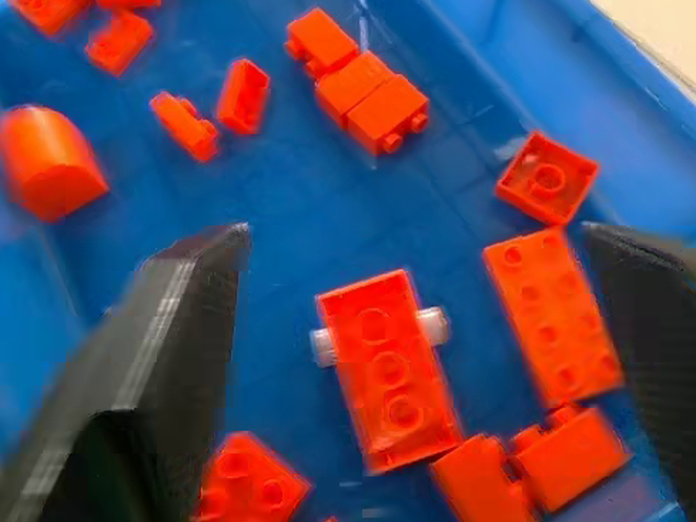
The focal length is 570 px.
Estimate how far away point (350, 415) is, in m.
0.18
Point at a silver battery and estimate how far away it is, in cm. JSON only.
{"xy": [431, 320], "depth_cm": 18.0}
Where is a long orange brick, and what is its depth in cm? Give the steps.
Position in the image: (388, 365)
Endpoints: (359, 283), (418, 460)
Size in pixels = sqrt((418 - 359)^2 + (460 - 283)^2) = 187 px
True size ≈ 5.5 cm
Depth = focal length * true size / size in pixels = 570 * 5.5 / 187 = 16.8 cm
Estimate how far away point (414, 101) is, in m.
0.22
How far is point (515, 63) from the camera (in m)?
0.22
